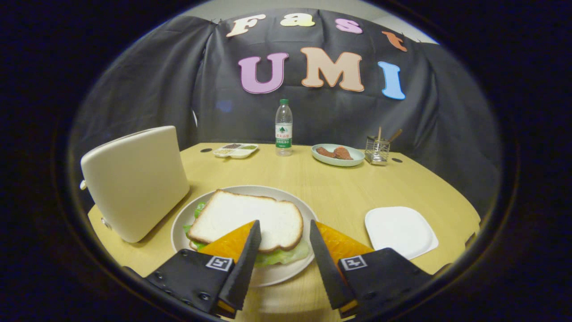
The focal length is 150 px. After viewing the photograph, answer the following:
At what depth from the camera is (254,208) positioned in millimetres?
190

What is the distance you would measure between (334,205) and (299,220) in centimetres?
13.3

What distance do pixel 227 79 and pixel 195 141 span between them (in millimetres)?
527

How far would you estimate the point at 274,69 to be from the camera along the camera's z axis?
69.5cm

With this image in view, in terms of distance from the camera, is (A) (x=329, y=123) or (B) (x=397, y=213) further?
(A) (x=329, y=123)

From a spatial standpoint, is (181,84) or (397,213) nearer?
(397,213)

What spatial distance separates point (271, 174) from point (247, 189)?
0.146 m

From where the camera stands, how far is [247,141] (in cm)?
89.2

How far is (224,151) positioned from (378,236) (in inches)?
22.87

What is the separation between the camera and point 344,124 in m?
0.792

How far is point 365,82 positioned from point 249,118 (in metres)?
0.767

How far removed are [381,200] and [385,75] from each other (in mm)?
912

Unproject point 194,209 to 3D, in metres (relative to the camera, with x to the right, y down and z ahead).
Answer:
(-0.163, 0.083, 0.201)

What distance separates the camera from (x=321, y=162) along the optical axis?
52.9cm

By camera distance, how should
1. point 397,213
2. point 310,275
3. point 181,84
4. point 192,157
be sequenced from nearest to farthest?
point 310,275 → point 397,213 → point 192,157 → point 181,84

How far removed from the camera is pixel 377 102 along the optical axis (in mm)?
698

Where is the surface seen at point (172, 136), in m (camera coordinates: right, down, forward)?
(-0.227, -0.067, 0.209)

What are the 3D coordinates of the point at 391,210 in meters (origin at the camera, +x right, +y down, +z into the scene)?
(0.207, 0.104, 0.236)

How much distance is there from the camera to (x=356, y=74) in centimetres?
64.4

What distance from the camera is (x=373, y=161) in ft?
1.656

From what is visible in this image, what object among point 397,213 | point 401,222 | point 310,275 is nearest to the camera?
point 310,275

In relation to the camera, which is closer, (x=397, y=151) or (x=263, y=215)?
(x=263, y=215)

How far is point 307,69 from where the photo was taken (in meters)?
0.670
